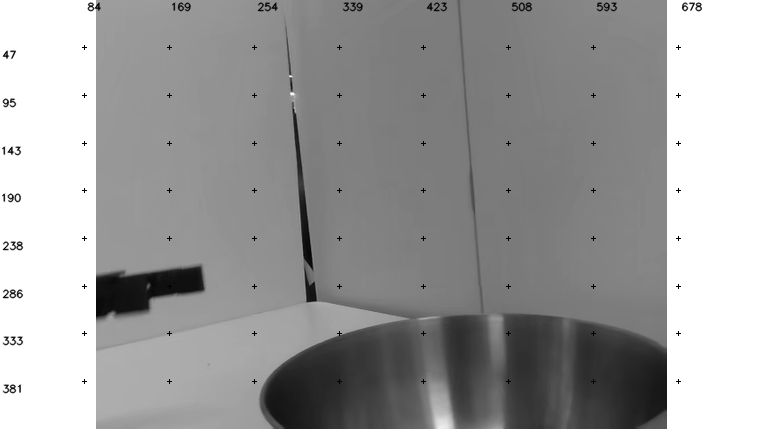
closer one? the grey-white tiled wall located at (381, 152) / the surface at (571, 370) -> The surface at (571, 370).
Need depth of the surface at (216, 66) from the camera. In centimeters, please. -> Approx. 90.1 cm.
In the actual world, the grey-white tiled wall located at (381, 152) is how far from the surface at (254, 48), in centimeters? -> Approx. 32.1 cm.
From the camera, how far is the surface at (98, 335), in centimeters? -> Approx. 81.1 cm.
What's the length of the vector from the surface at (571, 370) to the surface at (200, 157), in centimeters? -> Approx. 70.0 cm.
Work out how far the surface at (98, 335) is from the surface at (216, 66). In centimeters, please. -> Approx. 45.8 cm.
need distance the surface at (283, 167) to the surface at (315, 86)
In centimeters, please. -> Approx. 16.0 cm.
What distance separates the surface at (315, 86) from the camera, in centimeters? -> Approx. 91.6 cm.
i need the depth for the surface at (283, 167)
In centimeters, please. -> Approx. 97.9 cm.
